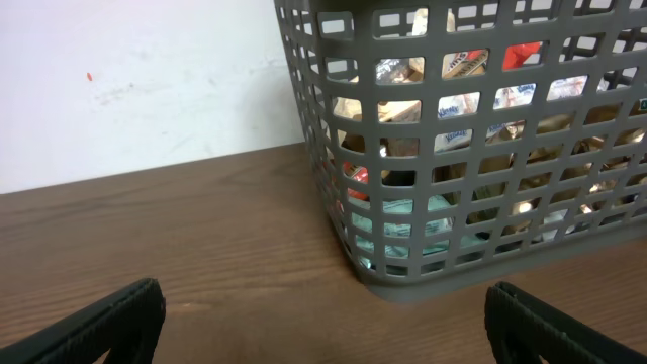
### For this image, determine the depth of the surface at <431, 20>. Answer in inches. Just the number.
6

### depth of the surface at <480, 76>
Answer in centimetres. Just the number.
17

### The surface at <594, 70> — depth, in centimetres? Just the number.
19

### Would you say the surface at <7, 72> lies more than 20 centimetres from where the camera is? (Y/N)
Y

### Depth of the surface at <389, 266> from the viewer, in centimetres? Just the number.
27

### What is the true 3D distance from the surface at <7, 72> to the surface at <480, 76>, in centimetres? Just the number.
63

